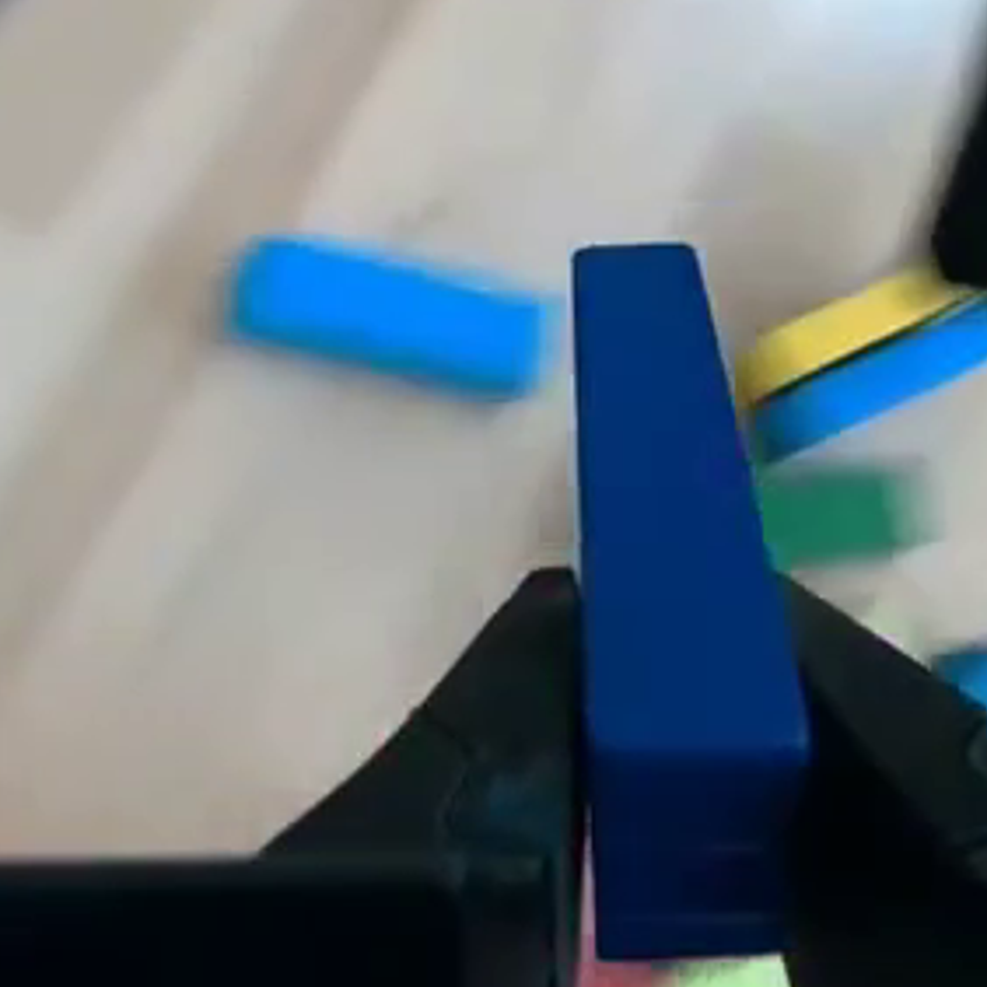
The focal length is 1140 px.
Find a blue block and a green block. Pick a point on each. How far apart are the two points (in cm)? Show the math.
Blue block: at (386, 316), depth ≈ 27.8 cm
Green block: at (838, 512), depth ≈ 29.8 cm
Difference in the image plane ≈ 12.6 cm
Depth difference = 29.8 - 27.8 = 2.0 cm
Distance = √(difference in the image plane² + depth difference²) = √(12.6² + 2.0²) = 12.8 cm
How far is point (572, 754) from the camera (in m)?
0.076
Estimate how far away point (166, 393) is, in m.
0.273
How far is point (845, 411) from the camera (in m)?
0.301
